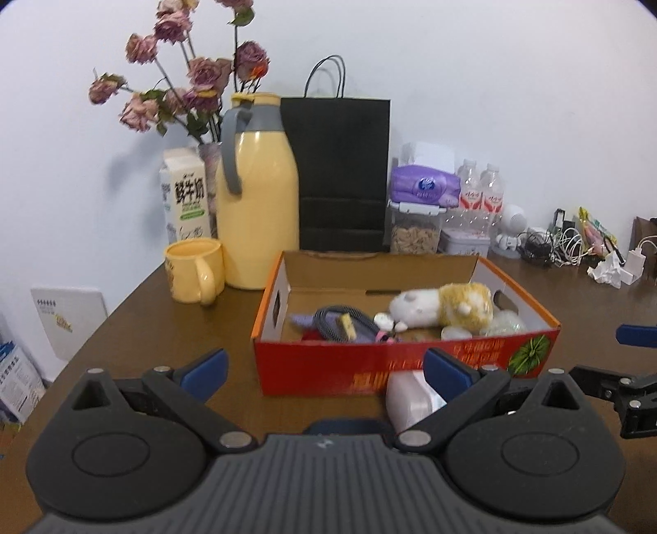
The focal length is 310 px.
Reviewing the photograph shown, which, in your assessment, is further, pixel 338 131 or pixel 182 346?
pixel 338 131

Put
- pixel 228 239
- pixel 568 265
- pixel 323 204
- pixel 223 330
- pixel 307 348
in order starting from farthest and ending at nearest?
pixel 568 265 > pixel 323 204 > pixel 228 239 > pixel 223 330 > pixel 307 348

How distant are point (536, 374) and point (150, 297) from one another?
22.87 inches

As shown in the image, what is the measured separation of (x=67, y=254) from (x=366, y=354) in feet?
3.250

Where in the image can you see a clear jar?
(415, 232)

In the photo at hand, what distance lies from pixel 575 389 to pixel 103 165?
0.946 m

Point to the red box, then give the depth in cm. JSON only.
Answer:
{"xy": [370, 370], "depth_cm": 26.7}

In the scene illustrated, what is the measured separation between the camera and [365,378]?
271 millimetres

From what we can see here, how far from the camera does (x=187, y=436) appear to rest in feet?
0.185

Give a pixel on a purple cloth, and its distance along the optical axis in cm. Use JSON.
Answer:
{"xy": [302, 319], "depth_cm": 37.7}

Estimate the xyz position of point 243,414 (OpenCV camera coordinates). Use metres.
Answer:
(-0.078, 0.132, 0.261)

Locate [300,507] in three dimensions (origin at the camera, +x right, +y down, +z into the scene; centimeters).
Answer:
(-0.4, 3.9, 4.1)

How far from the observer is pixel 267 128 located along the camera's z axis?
424mm

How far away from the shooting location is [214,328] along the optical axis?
1.270ft

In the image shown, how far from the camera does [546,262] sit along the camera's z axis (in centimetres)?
65.3

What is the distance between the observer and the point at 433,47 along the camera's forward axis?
1.793 ft

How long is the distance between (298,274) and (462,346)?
28.1 centimetres

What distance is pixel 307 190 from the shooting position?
586 millimetres

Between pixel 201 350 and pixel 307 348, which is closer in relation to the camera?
pixel 307 348

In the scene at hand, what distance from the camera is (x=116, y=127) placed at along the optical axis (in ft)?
1.953
